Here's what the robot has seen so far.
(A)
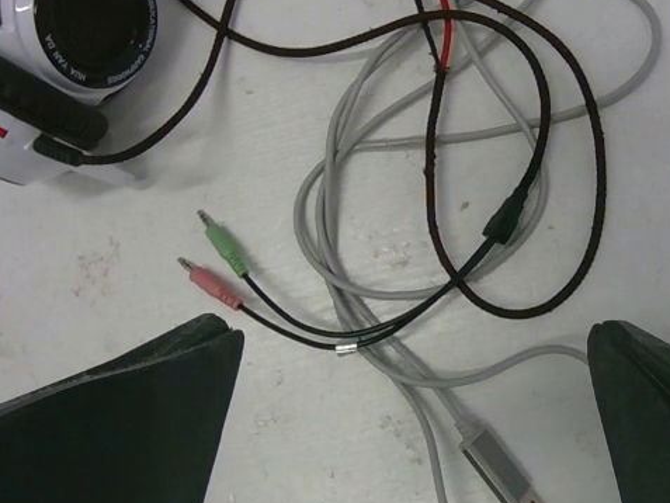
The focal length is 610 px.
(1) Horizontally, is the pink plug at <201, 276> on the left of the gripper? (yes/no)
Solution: Yes
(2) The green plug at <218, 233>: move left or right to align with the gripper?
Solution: Right
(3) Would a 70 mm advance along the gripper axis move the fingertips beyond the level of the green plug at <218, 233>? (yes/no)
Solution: No
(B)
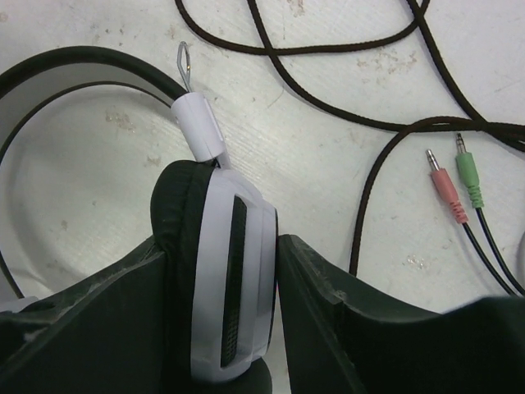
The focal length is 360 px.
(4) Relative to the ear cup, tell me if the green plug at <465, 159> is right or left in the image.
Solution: Right
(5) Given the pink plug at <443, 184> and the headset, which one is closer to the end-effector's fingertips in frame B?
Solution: The headset
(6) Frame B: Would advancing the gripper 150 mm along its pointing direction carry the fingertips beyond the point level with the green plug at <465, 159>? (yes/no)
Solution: Yes
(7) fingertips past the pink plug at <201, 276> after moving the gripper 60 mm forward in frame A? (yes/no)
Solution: No
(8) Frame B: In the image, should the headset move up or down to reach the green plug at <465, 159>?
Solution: Up
